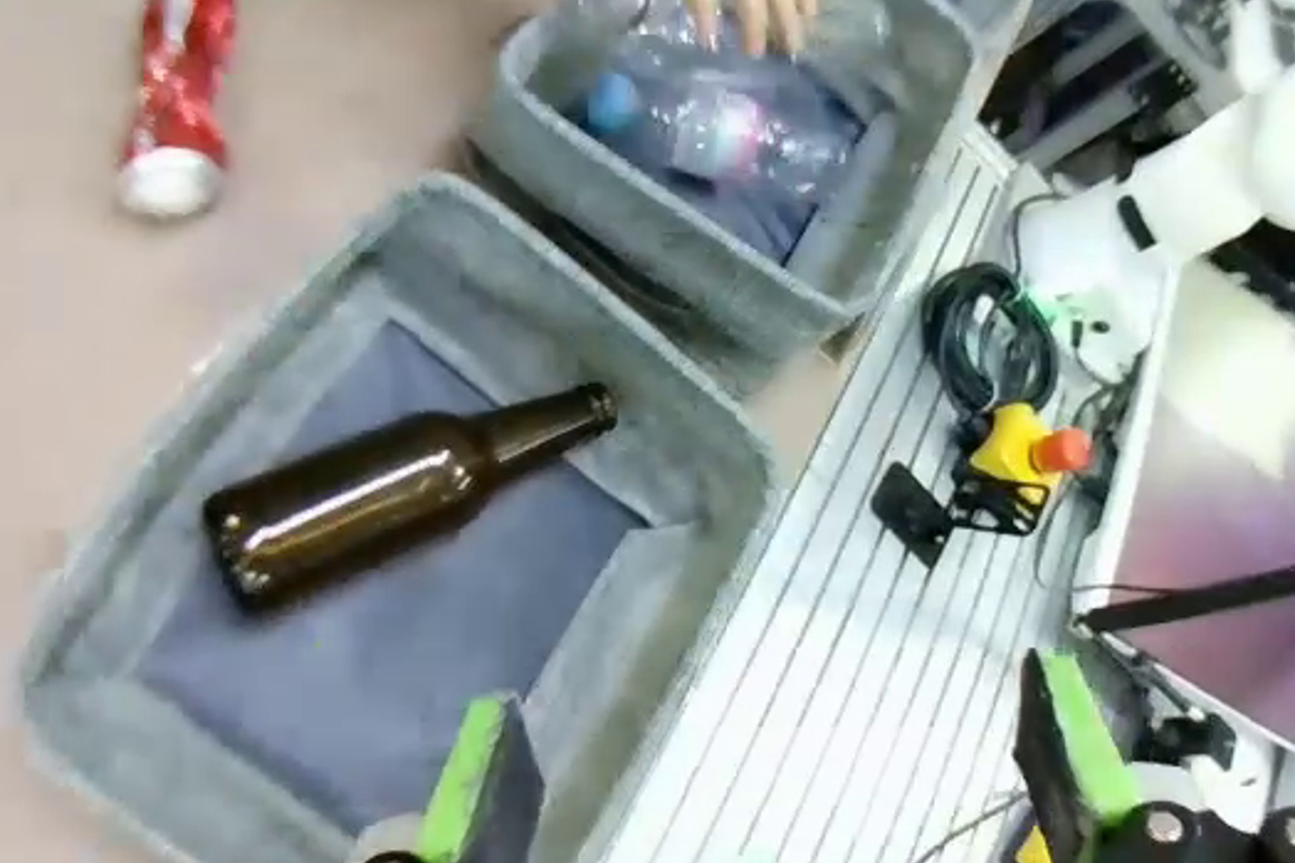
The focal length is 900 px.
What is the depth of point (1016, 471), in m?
0.769
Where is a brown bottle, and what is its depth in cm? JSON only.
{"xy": [322, 518], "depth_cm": 33.0}
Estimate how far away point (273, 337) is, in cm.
32.8
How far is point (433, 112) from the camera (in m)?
0.453
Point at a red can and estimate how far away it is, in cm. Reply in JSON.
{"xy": [174, 159], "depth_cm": 32.1}
